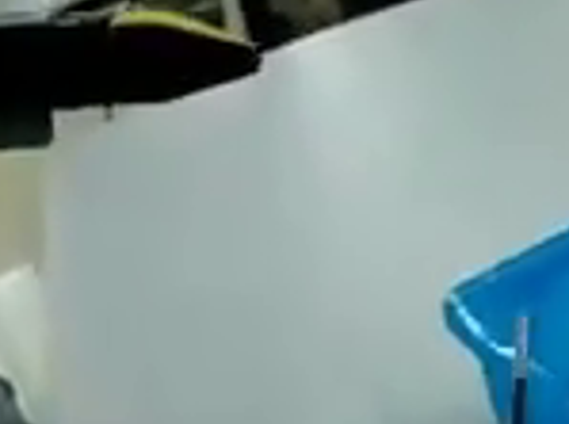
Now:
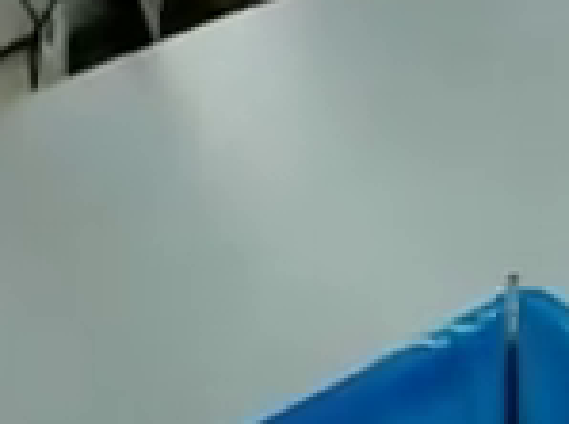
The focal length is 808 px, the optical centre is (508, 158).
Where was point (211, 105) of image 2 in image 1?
[378, 85]
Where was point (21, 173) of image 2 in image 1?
[202, 144]
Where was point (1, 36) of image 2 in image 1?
hidden
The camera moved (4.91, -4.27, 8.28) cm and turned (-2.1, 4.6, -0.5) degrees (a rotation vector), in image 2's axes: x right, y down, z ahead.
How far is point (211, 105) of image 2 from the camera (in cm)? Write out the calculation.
Match in image 1: (378, 85)
Lens distortion: too large to triangulate
Depth ≈ 49.9 cm
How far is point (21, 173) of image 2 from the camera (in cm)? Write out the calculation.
Match in image 1: (202, 144)
Lens distortion: too large to triangulate
Depth ≈ 45.4 cm
